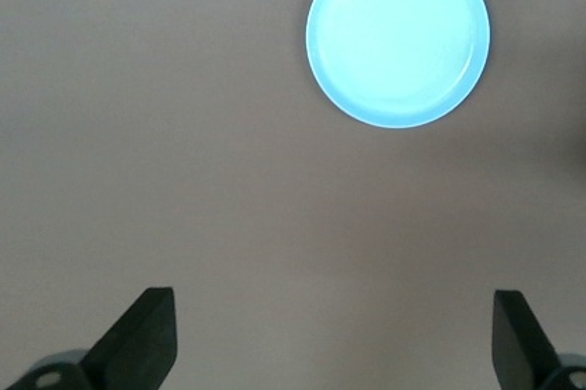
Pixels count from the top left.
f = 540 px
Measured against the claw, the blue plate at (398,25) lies right.
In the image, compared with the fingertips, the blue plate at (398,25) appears higher.
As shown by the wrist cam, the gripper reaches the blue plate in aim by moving up.
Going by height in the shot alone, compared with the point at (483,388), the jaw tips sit higher.
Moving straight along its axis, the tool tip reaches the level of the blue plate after 15.9 inches.
